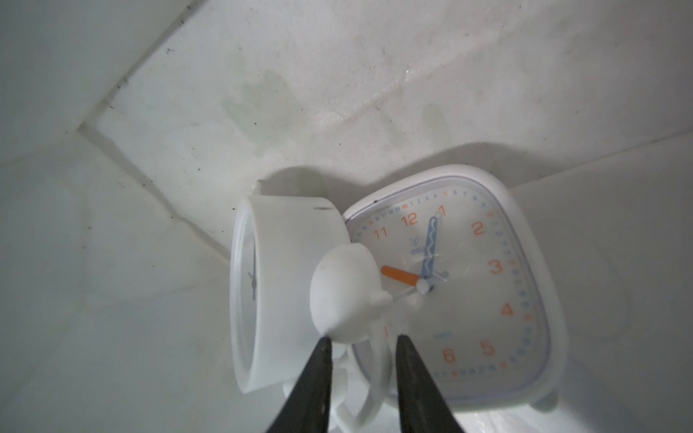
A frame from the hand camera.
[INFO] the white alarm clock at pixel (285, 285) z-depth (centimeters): 10.1
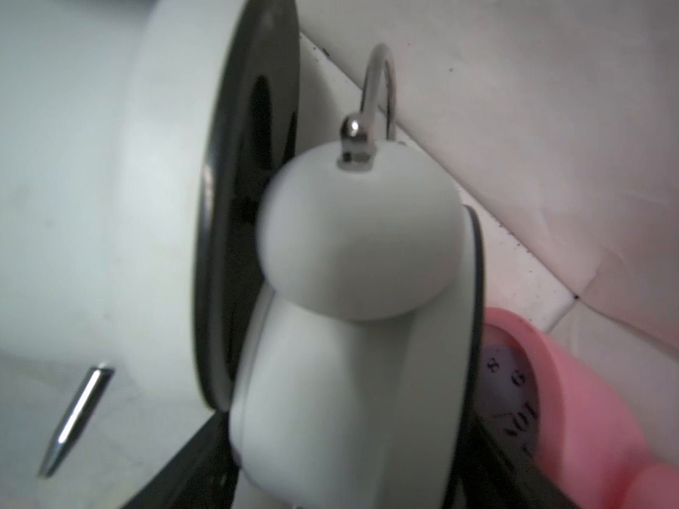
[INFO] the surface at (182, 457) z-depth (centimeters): 6.7
